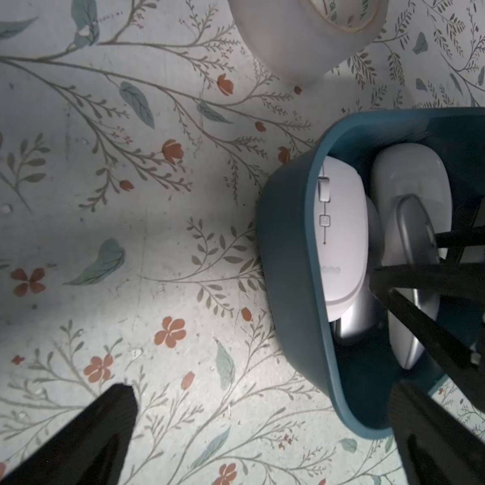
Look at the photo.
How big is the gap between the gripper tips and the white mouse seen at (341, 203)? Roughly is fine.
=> Approx. 0.11 meters
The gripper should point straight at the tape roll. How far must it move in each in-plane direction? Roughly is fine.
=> Right: 0.02 meters / up: 0.12 meters
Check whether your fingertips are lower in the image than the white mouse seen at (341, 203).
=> Yes
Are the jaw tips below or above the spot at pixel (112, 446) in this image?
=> Above
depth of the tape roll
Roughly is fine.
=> Approx. 0.15 meters
